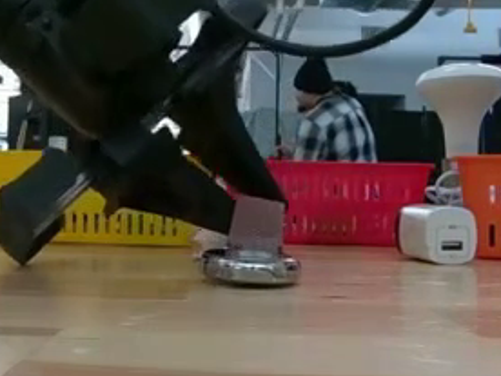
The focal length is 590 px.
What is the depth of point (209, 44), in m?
0.327
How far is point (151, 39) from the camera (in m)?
0.226
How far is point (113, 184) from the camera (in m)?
0.262
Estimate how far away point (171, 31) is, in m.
0.230
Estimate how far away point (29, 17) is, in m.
0.275
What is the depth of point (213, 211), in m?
0.274
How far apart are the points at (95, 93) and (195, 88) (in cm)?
5.8
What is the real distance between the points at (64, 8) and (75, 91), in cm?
4.3
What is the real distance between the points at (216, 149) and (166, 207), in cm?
4.0
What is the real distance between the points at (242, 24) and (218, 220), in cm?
10.2
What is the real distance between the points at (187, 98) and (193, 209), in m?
0.058
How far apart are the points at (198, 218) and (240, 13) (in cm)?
10.9
